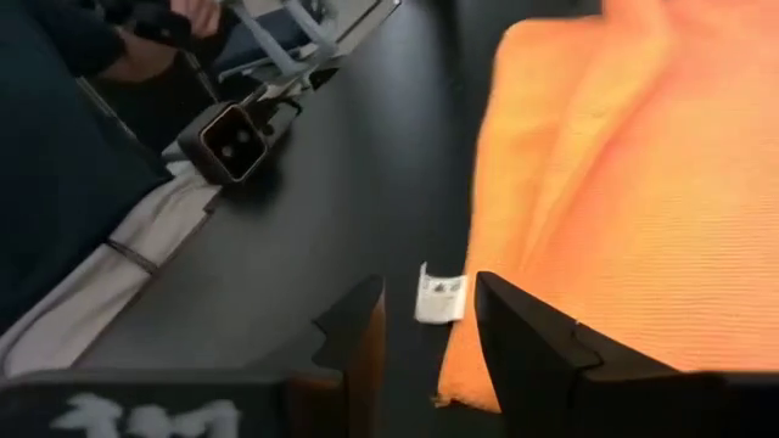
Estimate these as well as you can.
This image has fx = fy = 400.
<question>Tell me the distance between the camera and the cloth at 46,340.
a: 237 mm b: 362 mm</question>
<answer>a</answer>
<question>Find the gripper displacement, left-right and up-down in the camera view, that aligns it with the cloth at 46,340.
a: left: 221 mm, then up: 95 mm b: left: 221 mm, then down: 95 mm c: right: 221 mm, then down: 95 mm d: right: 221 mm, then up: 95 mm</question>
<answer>b</answer>
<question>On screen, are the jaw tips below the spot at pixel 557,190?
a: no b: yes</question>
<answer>b</answer>
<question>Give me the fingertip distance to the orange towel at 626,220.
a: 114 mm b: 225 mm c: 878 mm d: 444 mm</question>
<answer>a</answer>
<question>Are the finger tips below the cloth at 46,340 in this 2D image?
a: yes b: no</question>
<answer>b</answer>
